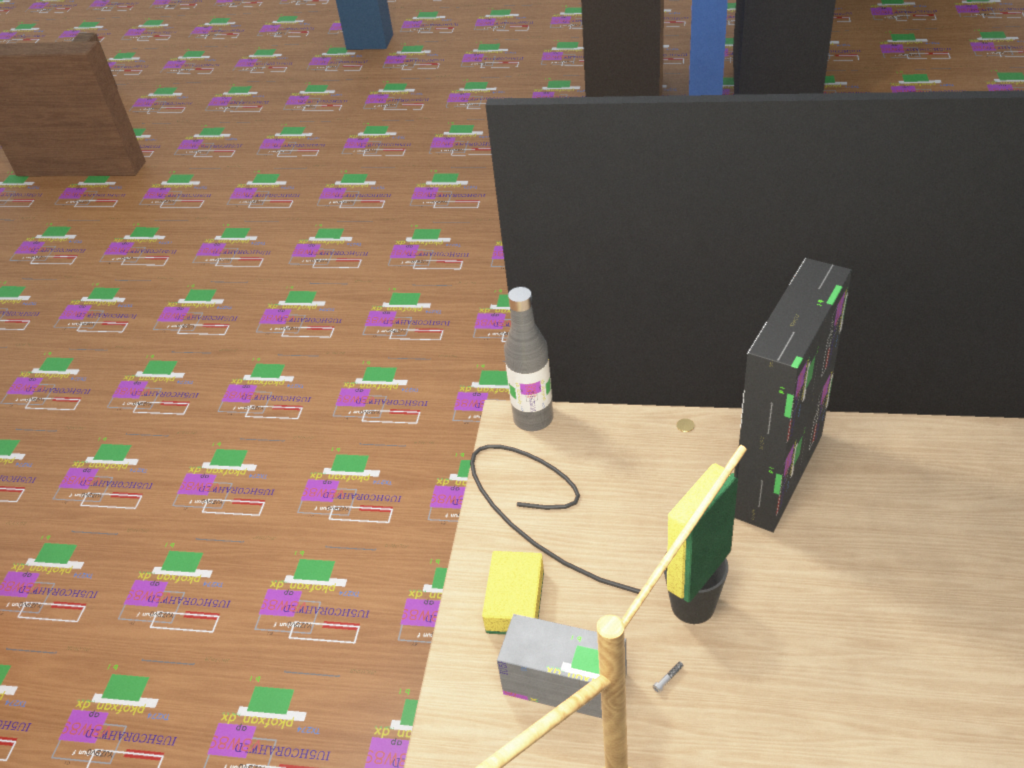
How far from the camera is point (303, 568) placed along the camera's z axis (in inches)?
86.39

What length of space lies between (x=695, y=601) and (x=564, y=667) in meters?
0.176

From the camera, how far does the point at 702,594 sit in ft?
3.741

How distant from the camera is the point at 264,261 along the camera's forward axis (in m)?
3.033

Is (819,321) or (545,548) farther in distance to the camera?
(545,548)

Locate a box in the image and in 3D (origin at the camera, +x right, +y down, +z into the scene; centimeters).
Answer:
(789, 391), at (30.8, 0.8, 111.3)

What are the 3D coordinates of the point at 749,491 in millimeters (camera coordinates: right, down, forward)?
(298, 135, 1258)

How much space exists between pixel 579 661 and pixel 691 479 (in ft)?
1.183

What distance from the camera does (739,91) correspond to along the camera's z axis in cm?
318.9

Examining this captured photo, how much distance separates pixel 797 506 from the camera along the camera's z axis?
4.309ft

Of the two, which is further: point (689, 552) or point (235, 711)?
point (235, 711)

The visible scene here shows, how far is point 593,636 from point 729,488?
348mm

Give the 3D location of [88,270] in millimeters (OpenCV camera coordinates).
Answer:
(-1303, -349, 3084)

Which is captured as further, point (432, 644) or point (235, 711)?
point (235, 711)

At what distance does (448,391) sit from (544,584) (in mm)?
1327

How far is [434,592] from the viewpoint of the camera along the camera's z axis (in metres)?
2.118

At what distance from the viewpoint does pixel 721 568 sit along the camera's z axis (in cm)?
117.7

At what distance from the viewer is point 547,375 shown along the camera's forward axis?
1.399 metres
